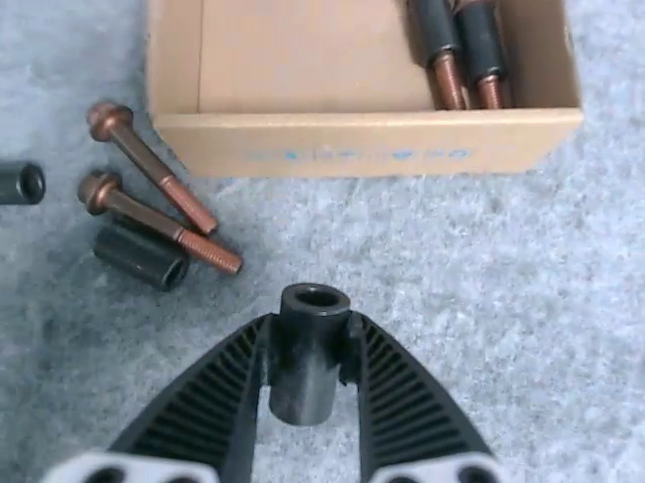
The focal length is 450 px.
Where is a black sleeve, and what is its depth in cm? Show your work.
Pixel: (307, 357)
Edges: (299, 424), (317, 284)
Size in pixels = √((317 - 299)² + (424 - 284)²) = 141 px
Actual size ≈ 3.9 cm
Distance = focal length × actual size / size in pixels = 450 × 3.9 / 141 = 12.4 cm
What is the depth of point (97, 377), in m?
0.186
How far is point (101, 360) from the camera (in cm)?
18.7
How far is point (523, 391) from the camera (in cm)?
18.5
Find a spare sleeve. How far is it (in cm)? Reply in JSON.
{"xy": [142, 257], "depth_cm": 18.4}
